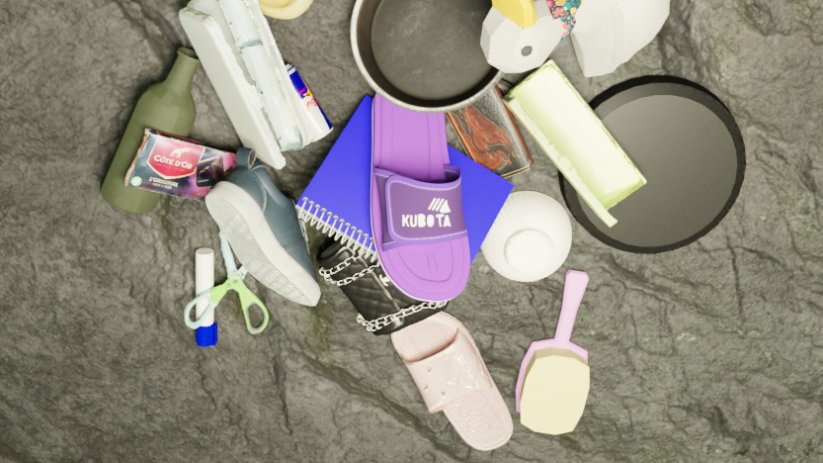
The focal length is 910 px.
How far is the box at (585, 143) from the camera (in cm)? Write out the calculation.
Edges: (510, 90), (617, 223)
Real span parallel to the image plane ~ 19.6 cm
Apparent span = sqrt((617 - 510)**2 + (223 - 90)**2) = 171 px
Depth = focal length * real span / apparent span = 910 * 19.6 / 171 = 104.3 cm
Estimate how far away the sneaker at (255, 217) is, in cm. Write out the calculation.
Edges: (227, 177), (317, 304)
Real span parallel to the image plane ~ 19.1 cm
Apparent span = sqrt((317 - 227)**2 + (304 - 177)**2) = 156 px
Depth = focal length * real span / apparent span = 910 * 19.1 / 156 = 111.4 cm
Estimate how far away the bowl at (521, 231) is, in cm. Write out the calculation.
Edges: (481, 245), (571, 245)
Real span parallel to the image plane ~ 11.2 cm
Apparent span = 571 - 481 = 90 px
Depth = focal length * real span / apparent span = 910 * 11.2 / 90 = 113.2 cm
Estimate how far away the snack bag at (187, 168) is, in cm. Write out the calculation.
Edges: (137, 150), (228, 175)
Real span parallel to the image plane ~ 11.3 cm
Apparent span = sqrt((228 - 137)**2 + (175 - 150)**2) = 94 px
Depth = focal length * real span / apparent span = 910 * 11.3 / 94 = 109.4 cm
